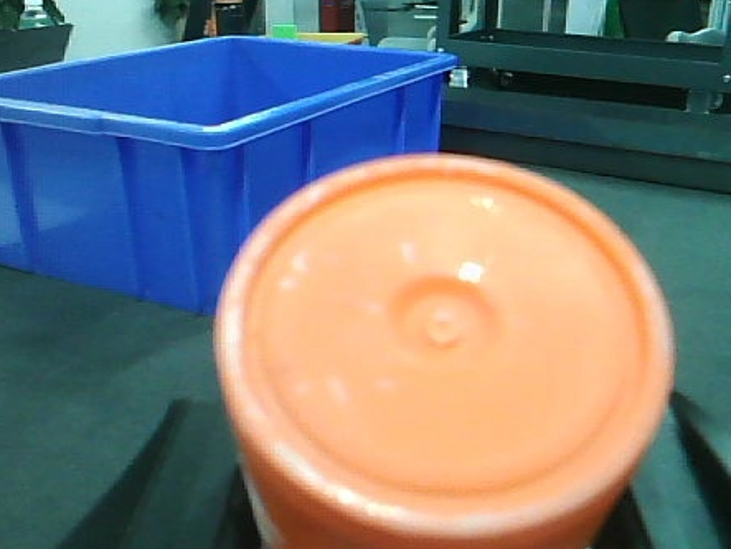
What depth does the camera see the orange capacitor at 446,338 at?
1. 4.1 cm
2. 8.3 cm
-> 2. 8.3 cm
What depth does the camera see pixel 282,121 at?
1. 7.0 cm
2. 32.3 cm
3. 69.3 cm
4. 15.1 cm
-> 3. 69.3 cm
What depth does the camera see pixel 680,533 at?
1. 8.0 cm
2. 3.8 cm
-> 1. 8.0 cm
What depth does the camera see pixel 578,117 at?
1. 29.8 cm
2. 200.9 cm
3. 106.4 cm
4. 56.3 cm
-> 3. 106.4 cm
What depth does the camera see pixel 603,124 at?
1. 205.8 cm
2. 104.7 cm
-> 2. 104.7 cm
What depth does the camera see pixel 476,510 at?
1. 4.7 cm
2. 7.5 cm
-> 2. 7.5 cm
